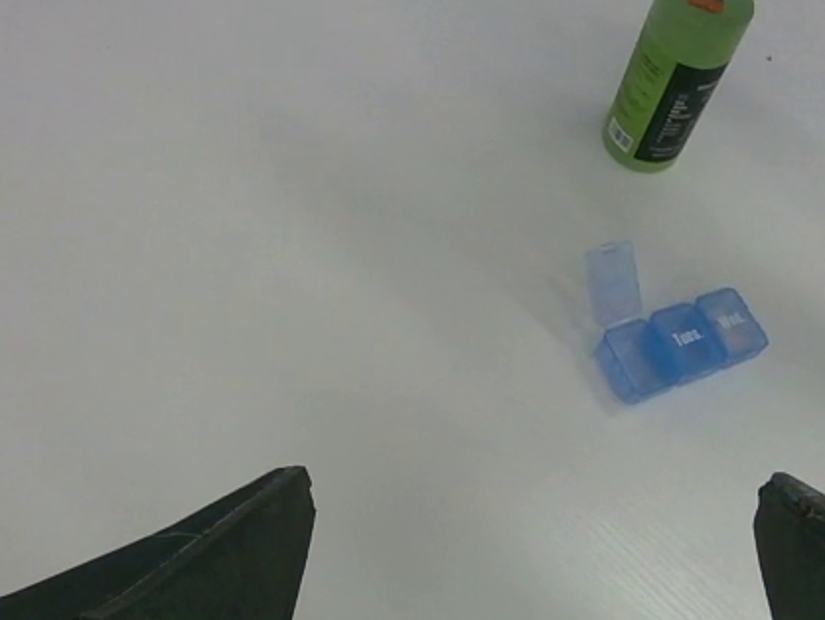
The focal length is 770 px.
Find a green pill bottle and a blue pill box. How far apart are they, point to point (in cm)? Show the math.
Green pill bottle: at (699, 18), depth ≈ 37.6 cm
Blue pill box: at (685, 342), depth ≈ 39.6 cm
Gap across the image ≈ 15.8 cm
Depth gap = 39.6 − 37.6 = 2.0 cm
Distance = √(gap across the image² + depth gap²) = √(15.8² + 2.0²) = 15.9 cm
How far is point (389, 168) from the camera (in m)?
0.433
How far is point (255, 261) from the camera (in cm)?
39.3
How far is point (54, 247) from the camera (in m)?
0.375
